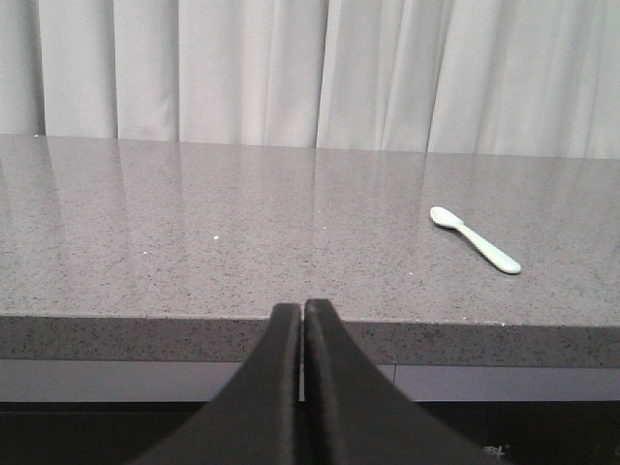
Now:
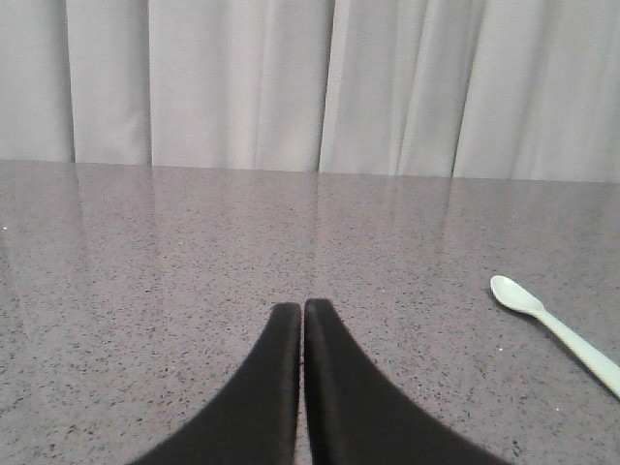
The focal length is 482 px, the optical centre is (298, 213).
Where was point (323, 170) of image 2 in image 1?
[319, 146]
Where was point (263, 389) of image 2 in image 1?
on the gripper
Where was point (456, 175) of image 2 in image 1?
[430, 150]
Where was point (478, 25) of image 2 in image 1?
[445, 26]
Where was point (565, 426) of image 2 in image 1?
[455, 276]
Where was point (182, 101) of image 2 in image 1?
[205, 89]
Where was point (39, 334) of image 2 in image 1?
[123, 232]
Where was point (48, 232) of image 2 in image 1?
[112, 182]
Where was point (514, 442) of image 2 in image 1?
[420, 281]
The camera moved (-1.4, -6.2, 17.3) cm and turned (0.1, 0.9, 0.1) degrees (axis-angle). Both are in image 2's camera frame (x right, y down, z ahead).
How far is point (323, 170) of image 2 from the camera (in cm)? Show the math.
In image 1: (319, 146)
Lens distortion: small
Without the rotation = (319, 146) rotated by (-0.1, -0.9, -0.1) degrees = (311, 147)
Disparity in y = 147 - 170 = -23 px
Pixels from centre = 147 - 213 = -66 px
Depth = (focal length · move down - pixels from centre · move ahead) / disparity = (482 · (-6.2) - (-66) · 17.3) / (-23) = (-2988.4 - (-1141.8)) / (-23) = -1846.6 / (-23) = 80.3 cm
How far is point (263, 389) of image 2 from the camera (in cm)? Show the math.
In image 1: it moves with the camera, so can't triangulate
Estimated depth ≈ 7.8 cm
